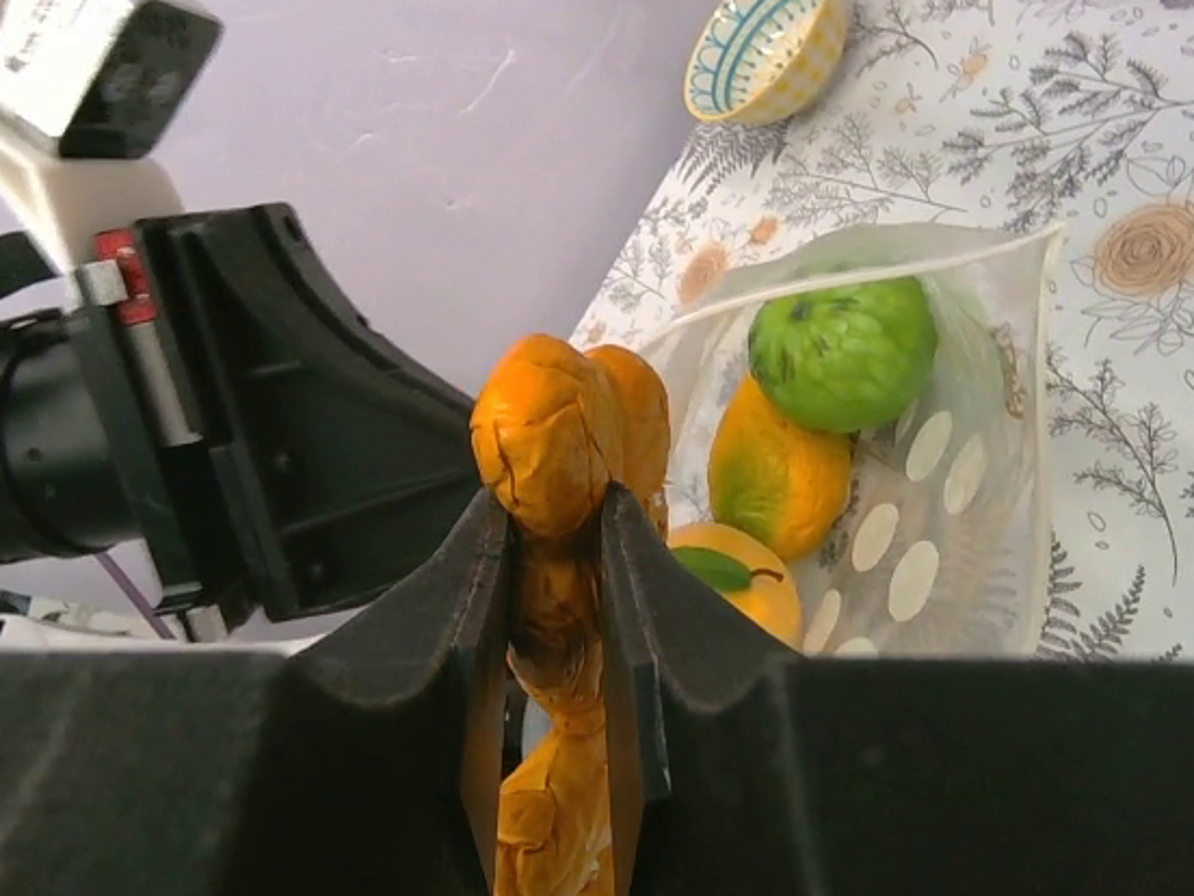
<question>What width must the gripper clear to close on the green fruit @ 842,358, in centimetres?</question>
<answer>About 7.3 centimetres.</answer>
